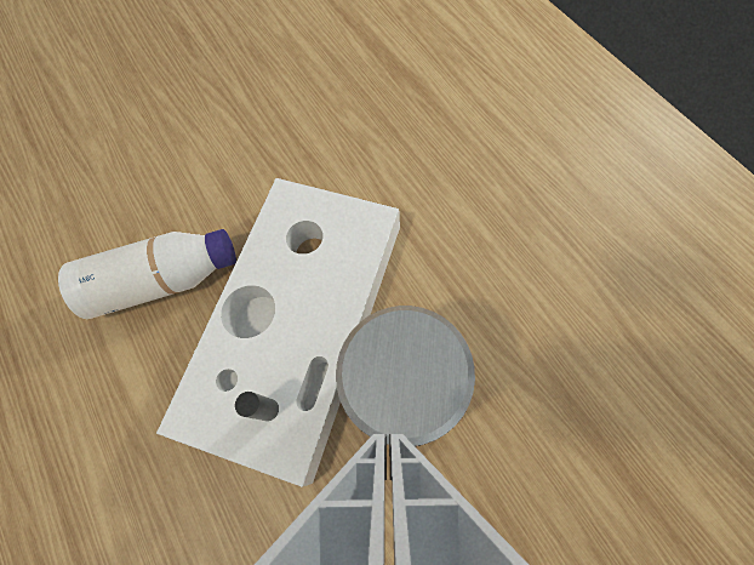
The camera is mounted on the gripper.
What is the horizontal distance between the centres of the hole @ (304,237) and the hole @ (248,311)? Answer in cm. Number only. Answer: 7
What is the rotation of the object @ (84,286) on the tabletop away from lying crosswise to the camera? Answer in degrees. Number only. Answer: 17
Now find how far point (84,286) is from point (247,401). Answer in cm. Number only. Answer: 17
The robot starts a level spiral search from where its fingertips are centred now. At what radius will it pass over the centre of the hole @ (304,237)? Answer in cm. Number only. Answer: 17
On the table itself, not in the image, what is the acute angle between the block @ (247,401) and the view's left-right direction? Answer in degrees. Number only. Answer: 72
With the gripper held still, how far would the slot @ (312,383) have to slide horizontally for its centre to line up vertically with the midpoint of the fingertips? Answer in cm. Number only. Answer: 7
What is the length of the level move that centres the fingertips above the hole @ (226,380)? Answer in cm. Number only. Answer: 13
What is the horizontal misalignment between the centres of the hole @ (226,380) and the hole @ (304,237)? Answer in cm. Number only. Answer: 12
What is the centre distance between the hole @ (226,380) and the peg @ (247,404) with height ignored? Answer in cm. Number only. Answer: 4
